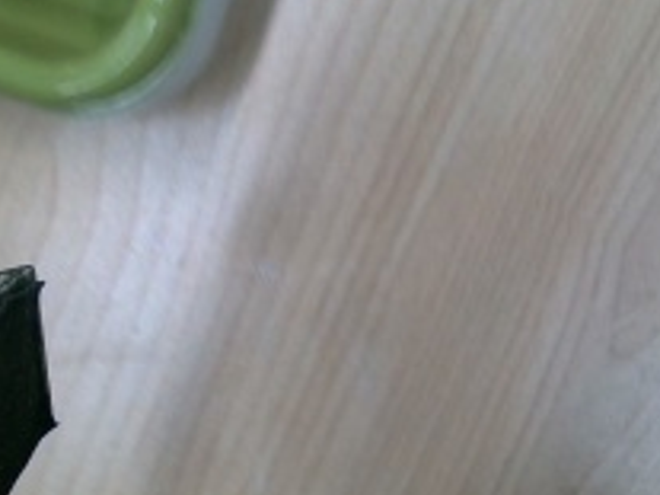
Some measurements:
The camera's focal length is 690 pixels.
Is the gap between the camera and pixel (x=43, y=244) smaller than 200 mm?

Yes

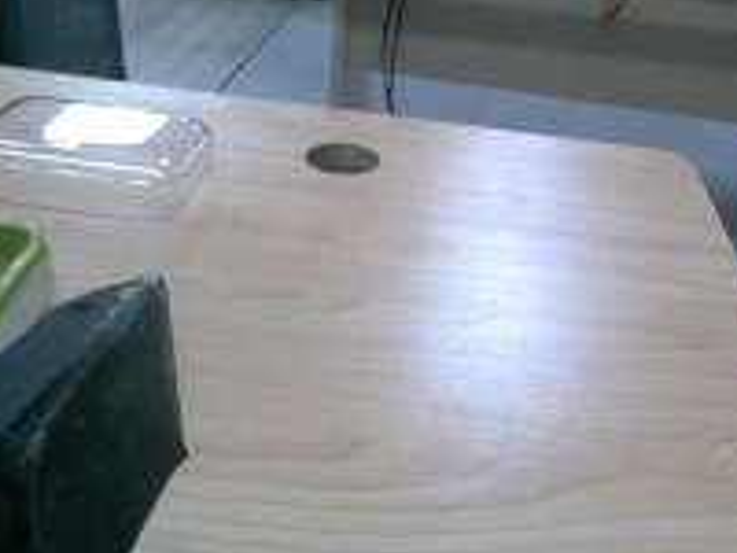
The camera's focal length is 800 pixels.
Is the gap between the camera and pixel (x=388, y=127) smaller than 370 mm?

No

